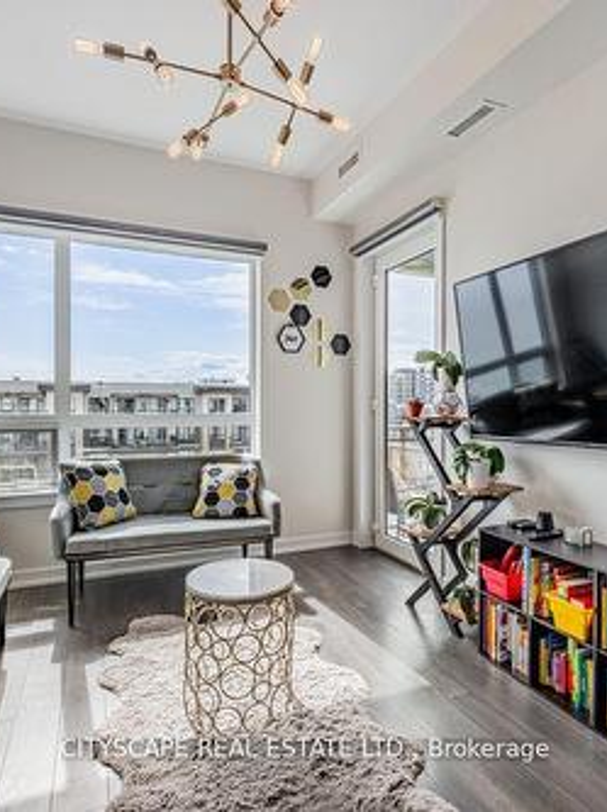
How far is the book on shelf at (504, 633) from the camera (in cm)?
238.1
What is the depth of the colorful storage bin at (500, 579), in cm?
235.7
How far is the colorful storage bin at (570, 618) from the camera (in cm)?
202.5
